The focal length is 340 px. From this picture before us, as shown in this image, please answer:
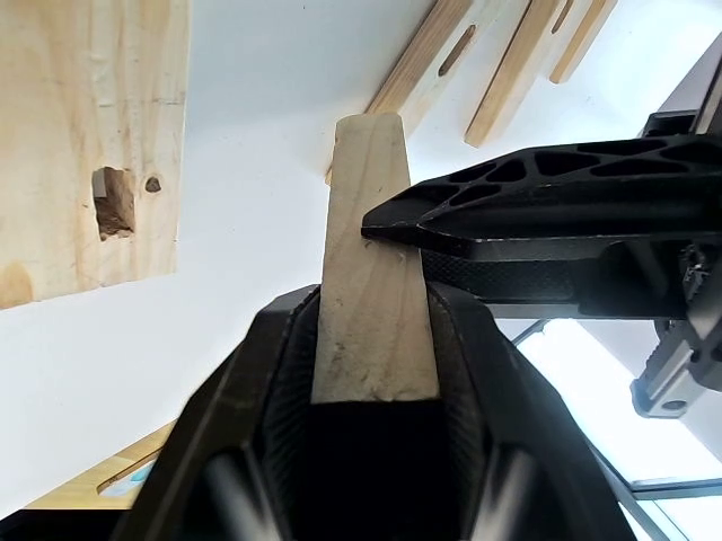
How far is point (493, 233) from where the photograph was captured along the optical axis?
0.086 metres

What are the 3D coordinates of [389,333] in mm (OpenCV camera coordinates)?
(5, 13, 84)

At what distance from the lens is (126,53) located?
0.109 meters

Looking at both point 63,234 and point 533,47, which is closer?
point 63,234

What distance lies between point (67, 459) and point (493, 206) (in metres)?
0.449

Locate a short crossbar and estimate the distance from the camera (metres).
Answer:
(364, 191), 0.113 metres

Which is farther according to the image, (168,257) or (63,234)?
(168,257)

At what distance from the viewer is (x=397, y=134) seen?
0.134m

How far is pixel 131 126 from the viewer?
12.6 centimetres

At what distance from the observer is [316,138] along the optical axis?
22.0cm

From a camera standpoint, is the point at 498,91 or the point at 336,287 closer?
the point at 336,287

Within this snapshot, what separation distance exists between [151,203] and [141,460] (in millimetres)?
478

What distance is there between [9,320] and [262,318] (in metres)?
0.206

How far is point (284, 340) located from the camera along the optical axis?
0.067 metres

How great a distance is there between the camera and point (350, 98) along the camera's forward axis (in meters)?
0.213

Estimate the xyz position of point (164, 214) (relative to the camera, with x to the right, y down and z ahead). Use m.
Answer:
(-0.098, -0.030, 0.163)

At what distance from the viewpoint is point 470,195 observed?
0.096m

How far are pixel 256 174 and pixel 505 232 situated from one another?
17.4 cm
